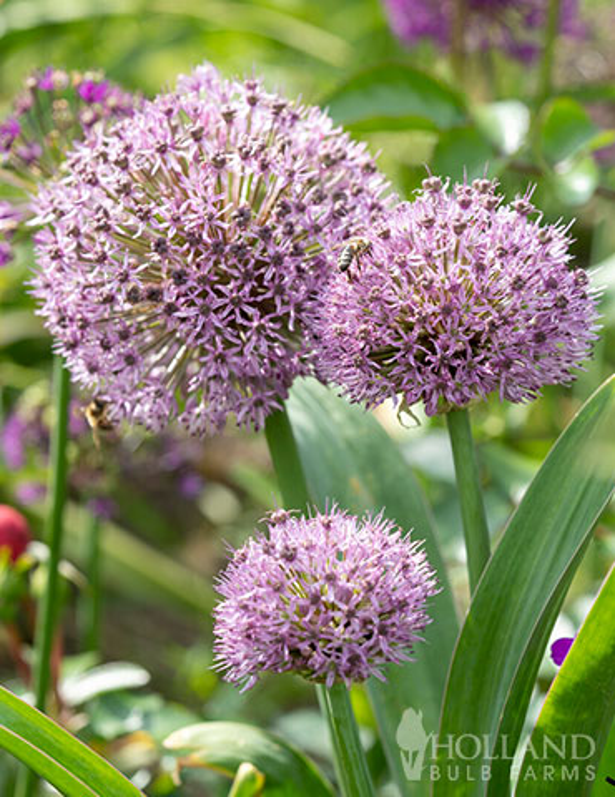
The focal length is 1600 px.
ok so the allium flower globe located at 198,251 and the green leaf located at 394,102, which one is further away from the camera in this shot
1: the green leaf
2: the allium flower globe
1
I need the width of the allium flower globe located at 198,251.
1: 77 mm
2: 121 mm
2
